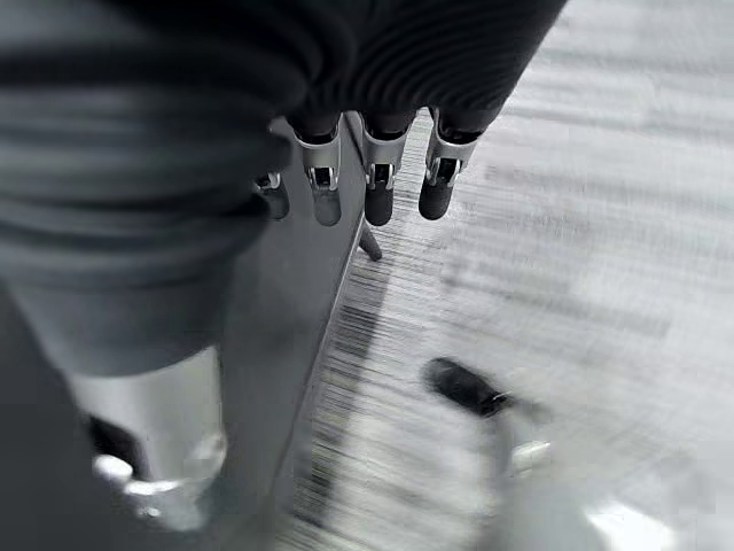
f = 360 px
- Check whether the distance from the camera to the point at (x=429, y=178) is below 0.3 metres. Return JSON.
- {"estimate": true}
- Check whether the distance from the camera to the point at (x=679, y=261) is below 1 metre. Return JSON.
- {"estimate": true}
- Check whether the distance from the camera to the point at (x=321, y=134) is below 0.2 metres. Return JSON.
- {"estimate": true}
